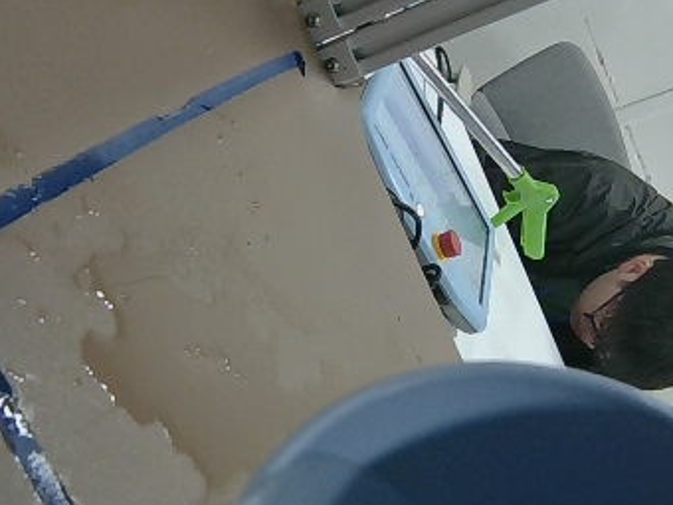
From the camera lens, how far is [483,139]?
3.635ft

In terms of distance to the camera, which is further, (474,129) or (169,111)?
(474,129)

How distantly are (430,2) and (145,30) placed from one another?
21.6 cm

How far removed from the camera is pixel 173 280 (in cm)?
40.6

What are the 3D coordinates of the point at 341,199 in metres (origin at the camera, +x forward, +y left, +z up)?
(0.593, -0.003, 0.035)

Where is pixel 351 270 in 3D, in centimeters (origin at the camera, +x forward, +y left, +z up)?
(57.5, -1.0, -1.1)

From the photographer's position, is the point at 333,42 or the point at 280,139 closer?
the point at 280,139

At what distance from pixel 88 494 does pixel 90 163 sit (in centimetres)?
13.0

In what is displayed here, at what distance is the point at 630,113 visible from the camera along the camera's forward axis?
97.34 inches

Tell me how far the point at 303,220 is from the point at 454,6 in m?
0.177

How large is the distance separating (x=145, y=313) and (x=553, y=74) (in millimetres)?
1801

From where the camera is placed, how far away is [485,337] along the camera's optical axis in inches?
44.26

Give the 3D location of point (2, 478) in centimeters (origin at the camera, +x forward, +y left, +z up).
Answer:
(29.7, 10.3, -7.0)

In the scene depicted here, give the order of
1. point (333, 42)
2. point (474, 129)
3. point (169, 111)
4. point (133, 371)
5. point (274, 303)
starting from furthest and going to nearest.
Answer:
1. point (474, 129)
2. point (333, 42)
3. point (274, 303)
4. point (169, 111)
5. point (133, 371)

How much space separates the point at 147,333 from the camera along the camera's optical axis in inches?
14.96

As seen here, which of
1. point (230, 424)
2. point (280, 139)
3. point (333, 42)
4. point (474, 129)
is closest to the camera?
point (230, 424)

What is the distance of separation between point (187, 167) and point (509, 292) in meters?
0.914

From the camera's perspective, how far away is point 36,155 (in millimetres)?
353

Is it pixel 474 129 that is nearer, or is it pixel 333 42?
pixel 333 42

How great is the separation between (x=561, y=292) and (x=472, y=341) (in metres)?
0.574

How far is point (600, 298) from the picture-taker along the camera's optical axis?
58.40 inches

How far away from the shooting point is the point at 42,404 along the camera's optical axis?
12.62 inches

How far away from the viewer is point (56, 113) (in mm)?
370
